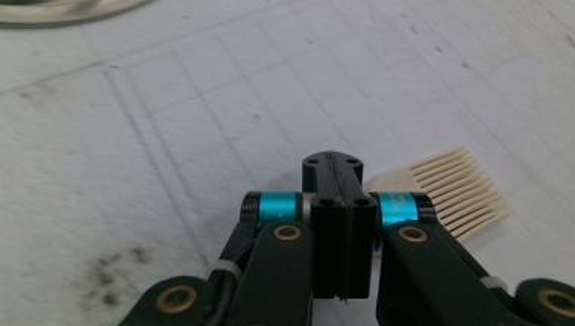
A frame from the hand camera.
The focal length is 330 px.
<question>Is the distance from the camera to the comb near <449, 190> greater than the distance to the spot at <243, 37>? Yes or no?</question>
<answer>No.</answer>
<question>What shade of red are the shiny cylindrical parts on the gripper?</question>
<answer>They are bright blue, not red.</answer>
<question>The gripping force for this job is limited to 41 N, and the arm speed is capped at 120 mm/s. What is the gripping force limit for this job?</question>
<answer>The gripping force limit is 41 N.</answer>
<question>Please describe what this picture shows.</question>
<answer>A black robotic gripper with its jaws together is positioned above a marked whitish surface, with a pale comb-like object lying just beyond it and part of a metallic rim at the upper left.</answer>
